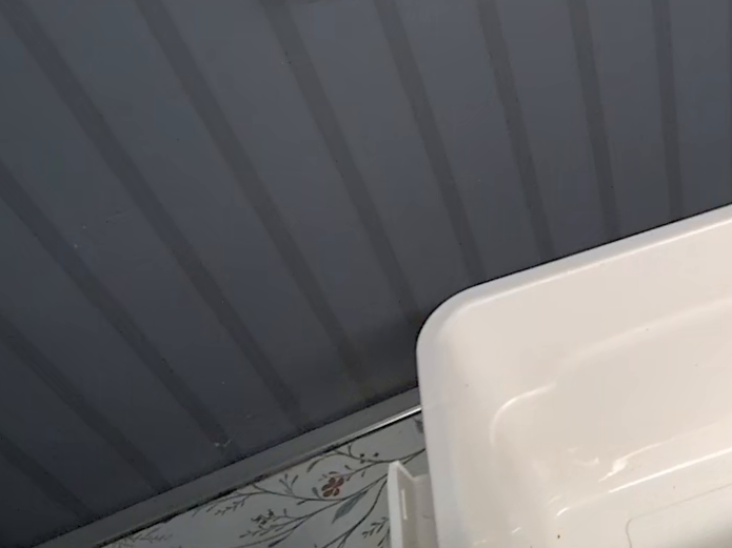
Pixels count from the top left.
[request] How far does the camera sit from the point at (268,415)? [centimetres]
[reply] around 60.3 cm
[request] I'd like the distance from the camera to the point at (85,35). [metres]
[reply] around 0.441 m
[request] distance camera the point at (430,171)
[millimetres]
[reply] around 499 mm
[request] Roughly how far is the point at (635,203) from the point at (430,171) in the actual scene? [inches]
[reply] around 6.5 in
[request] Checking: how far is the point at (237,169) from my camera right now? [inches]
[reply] around 19.2 in
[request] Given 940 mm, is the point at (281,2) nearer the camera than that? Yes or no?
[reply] yes
